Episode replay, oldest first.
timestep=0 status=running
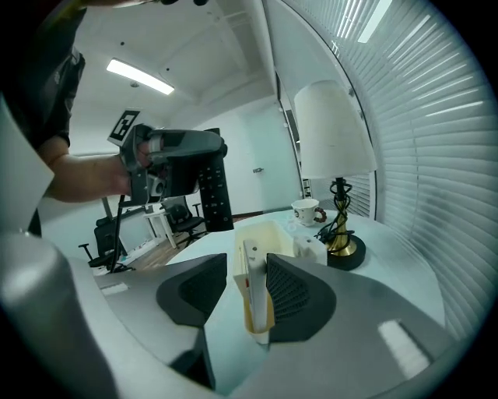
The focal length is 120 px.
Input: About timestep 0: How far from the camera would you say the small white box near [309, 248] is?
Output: about 11.3 cm
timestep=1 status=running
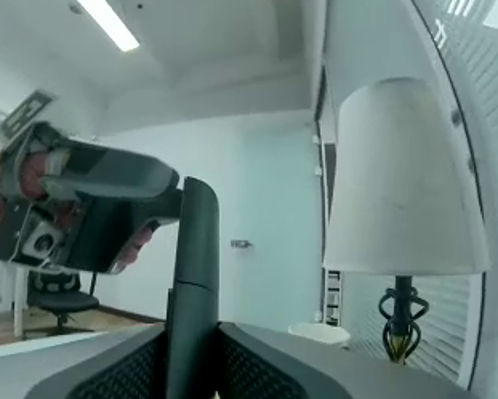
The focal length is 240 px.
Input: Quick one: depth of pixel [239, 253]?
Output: about 245.3 cm
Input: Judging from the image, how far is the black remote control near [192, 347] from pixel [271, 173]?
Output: about 249.5 cm
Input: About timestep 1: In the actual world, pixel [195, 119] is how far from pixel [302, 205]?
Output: about 160.0 cm
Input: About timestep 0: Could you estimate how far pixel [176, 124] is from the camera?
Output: about 272.3 cm
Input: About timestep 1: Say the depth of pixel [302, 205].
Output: about 244.7 cm
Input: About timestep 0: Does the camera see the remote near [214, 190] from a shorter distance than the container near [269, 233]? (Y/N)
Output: Y
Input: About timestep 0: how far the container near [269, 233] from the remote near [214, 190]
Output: about 23.2 cm
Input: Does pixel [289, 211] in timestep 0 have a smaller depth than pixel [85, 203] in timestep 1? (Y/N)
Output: N
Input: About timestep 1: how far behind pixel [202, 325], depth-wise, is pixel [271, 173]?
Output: about 245.6 cm
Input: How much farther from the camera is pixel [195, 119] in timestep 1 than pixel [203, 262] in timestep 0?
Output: 274.6 cm
